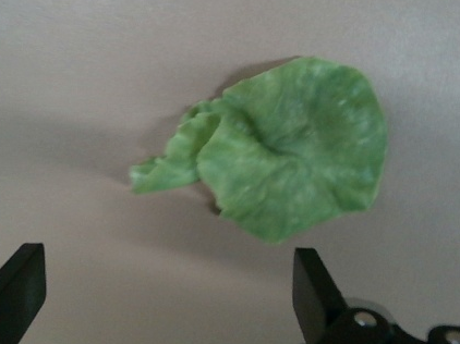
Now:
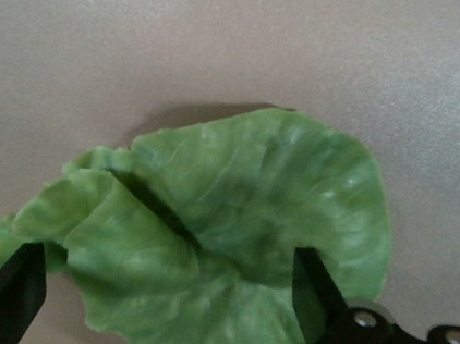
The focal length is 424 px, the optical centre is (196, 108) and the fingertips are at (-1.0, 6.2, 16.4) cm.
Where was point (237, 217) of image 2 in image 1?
[292, 126]
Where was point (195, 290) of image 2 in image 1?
[275, 175]
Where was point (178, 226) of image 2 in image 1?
[259, 138]
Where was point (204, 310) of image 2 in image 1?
[282, 188]
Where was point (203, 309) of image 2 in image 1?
[282, 188]
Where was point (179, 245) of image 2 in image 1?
[262, 149]
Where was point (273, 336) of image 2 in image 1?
[325, 199]
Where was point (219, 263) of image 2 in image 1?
[287, 155]
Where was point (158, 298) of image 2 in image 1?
[255, 185]
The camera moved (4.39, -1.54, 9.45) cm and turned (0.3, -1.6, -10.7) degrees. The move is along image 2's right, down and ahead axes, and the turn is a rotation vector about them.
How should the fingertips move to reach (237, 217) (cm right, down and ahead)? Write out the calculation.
Match in image 1: (292, 126)
Lens distortion: small
Corrected for the turn = (292, 126) rotated by (-0.3, 1.6, 10.7) degrees = (299, 147)
Shift in y = 147 - 217 = -70 px
Pixels from centre = 147 - 108 = 39 px
Depth = (focal length * move down - pixels from centre * move ahead) / shift = (424 * (-1.54) - 39 * 9.45) / (-70) = (-652.96 - 368.55) / (-70) = -1021.51 / (-70) = 14.6 cm
Right of the camera = (x - centre x) * depth / focal length = (237 - 196) * 14.6 / 424 = 1.4 cm
Down from the camera = (y - centre y) * depth / focal length = (217 - 108) * 14.6 / 424 = 3.8 cm
Offset = (right, down, depth) - fingertips = (1.4, 3.8, 14.6) - (-1.0, 6.2, 16.4) = (2.4, -2.4, -1.8) cm
Is that point where the fingertips would close? no
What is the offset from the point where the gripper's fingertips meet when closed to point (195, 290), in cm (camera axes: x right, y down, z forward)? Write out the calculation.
Match in image 1: (275, 175)
Lens distortion: small
Corrected for the turn = (275, 175) rotated by (-0.3, 1.6, 10.7) degrees = (273, 192)
Shift in y = 192 - 290 = -98 px
Pixels from centre = 192 - 108 = 84 px
Depth = (focal length * move down - pixels from centre * move ahead) / shift = (424 * (-1.54) - 84 * 9.45) / (-98) = (-652.96 - 793.8) / (-98) = -1446.76 / (-98) = 14.8 cm
Right of the camera = (x - centre x) * depth / focal length = (195 - 196) * 14.8 / 424 = 0.0 cm
Down from the camera = (y - centre y) * depth / focal length = (290 - 108) * 14.8 / 424 = 6.4 cm
Offset = (right, down, depth) - fingertips = (0.0, 6.4, 14.8) - (-1.0, 6.2, 16.4) = (1.0, 0.2, -1.6) cm
Is that point where the fingertips would close? yes
